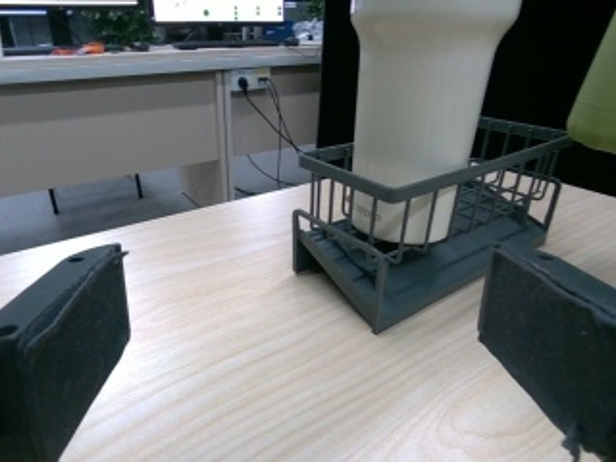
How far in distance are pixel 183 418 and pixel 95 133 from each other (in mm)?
1396

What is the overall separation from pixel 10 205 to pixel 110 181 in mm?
516

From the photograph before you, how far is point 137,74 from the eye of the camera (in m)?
1.327

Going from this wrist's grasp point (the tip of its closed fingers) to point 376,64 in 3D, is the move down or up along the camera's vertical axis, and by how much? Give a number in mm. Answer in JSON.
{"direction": "up", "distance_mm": 112}

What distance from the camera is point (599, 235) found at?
438 mm

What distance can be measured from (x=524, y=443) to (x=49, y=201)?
2338mm

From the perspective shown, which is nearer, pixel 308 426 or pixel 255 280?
pixel 308 426

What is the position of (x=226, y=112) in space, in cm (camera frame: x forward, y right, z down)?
(161.1, -32.1, -46.2)

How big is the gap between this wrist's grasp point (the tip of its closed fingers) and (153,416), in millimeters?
161

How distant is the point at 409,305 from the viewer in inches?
11.55

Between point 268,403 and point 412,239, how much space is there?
0.146m

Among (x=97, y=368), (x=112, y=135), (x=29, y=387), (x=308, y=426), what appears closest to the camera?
(x=29, y=387)

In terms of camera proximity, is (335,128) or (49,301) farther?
(335,128)

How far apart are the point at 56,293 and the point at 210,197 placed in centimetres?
186.2

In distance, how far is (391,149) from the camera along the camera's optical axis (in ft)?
0.904

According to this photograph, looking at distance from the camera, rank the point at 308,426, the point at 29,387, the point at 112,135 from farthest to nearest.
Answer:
the point at 112,135
the point at 308,426
the point at 29,387

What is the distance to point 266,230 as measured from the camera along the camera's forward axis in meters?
0.427

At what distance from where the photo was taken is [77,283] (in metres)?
0.075

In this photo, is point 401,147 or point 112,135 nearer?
point 401,147

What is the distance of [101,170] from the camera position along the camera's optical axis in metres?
1.427

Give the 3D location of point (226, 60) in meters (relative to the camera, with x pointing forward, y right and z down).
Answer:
(1.501, -0.299, -0.621)

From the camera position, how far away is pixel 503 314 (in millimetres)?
96

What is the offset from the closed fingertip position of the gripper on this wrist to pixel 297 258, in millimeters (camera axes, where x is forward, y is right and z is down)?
(229, -9, 15)

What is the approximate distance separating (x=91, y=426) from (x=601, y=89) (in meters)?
0.382

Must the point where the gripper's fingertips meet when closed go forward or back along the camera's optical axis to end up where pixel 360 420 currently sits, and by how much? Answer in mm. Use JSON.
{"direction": "forward", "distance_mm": 110}

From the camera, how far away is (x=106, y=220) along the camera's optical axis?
186.6 cm

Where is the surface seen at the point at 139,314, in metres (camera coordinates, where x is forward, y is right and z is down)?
(0.294, -0.122, 0.061)
